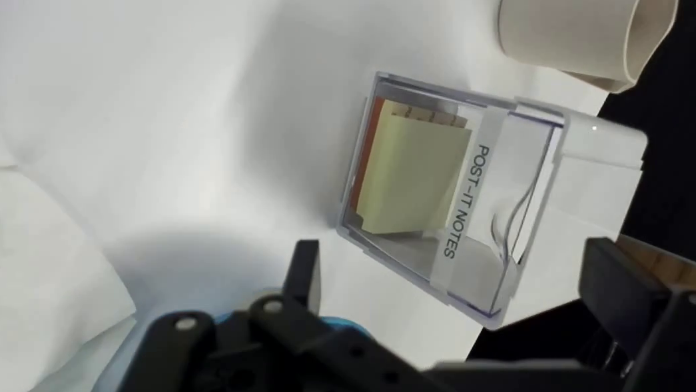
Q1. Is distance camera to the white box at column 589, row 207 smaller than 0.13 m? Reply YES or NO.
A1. NO

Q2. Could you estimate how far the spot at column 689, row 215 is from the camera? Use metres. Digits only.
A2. 3.912

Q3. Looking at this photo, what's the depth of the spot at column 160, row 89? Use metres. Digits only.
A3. 0.235

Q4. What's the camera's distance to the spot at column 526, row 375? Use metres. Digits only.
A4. 0.094

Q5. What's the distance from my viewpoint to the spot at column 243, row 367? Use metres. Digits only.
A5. 0.113

